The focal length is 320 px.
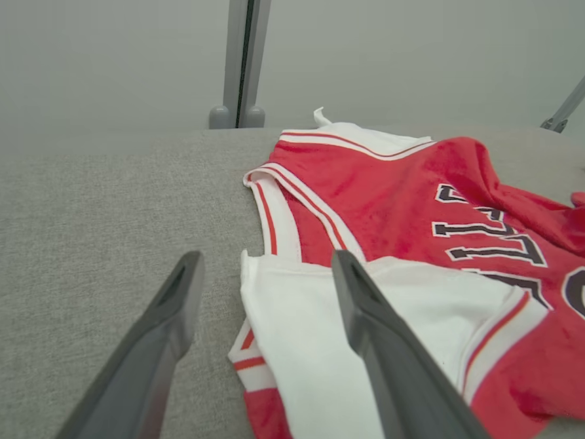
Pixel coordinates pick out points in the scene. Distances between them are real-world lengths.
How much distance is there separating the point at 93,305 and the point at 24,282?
39 millimetres

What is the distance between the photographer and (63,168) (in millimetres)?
222

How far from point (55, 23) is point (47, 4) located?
0.023 m

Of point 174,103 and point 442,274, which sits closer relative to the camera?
point 442,274

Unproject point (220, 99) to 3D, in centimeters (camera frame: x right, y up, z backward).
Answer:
(-13.1, 21.8, -58.9)

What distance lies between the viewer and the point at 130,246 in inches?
6.88

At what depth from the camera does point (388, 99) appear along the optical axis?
0.735m

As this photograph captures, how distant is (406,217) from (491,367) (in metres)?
0.107

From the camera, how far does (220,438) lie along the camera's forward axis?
0.117m

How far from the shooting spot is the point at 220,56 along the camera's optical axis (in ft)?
1.770

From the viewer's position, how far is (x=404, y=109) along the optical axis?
77.1 centimetres

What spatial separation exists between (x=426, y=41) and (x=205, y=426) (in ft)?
2.512

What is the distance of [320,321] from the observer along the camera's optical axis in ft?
0.480

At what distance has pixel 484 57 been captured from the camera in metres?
0.751

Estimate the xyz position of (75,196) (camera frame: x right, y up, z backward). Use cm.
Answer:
(-14.1, 1.5, -19.9)

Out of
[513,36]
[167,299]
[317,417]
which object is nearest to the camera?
[167,299]

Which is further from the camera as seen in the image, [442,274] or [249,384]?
[442,274]

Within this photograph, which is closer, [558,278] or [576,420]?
[576,420]

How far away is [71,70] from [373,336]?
580 millimetres

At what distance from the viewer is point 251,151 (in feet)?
0.929

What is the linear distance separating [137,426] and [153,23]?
21.88 inches

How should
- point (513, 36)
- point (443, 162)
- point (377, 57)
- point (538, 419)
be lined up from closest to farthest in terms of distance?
point (538, 419)
point (443, 162)
point (377, 57)
point (513, 36)

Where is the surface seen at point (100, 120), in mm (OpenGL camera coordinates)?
(-323, 168, -527)
